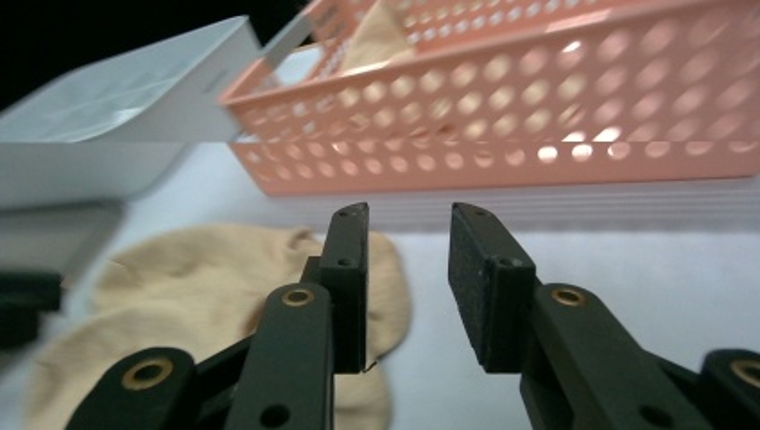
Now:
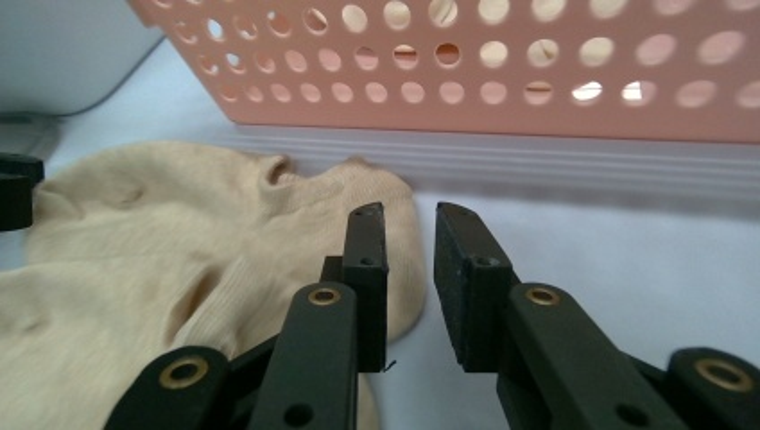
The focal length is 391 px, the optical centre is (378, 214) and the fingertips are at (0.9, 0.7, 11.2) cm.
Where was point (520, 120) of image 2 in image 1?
[522, 175]
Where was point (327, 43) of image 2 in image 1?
[351, 134]
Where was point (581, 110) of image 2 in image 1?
[572, 163]
